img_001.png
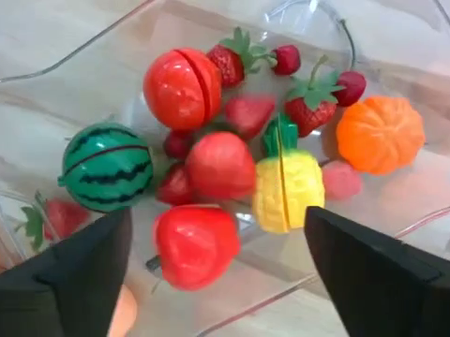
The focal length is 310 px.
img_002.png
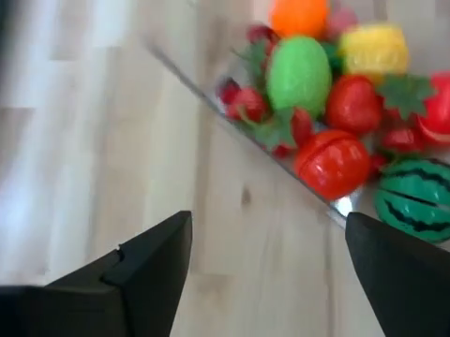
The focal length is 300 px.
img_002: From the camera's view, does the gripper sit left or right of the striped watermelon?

Left.

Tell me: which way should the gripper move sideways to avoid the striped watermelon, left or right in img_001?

Right.

